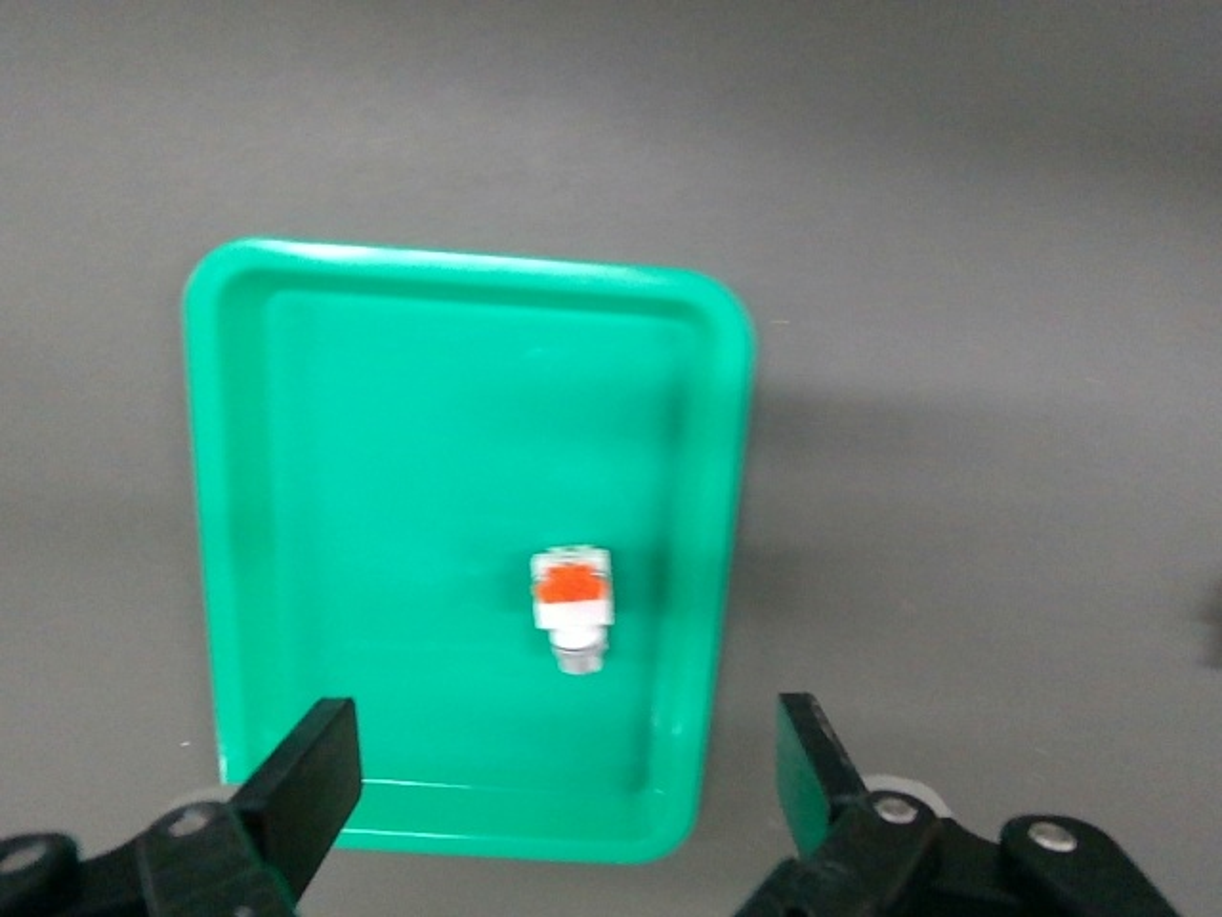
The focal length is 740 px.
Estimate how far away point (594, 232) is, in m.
0.358
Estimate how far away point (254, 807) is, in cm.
11.5
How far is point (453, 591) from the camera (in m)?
0.408
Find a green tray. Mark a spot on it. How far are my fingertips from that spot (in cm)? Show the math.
Where the fingertips would meet: pixel (570, 746), depth ~ 16.4 cm
Green tray: pixel (382, 478), depth ~ 39.0 cm
Ahead = object depth - fingertip depth = 39.0 - 16.4 = 22.6 cm
Right of the fingertips ~ -11.3 cm
Down from the fingertips ~ -5.6 cm
Total distance = sqrt(ahead**2 + right**2 + down**2) = sqrt(22.6**2 + (-11.3)**2 + (-5.6)**2) = 25.9 cm
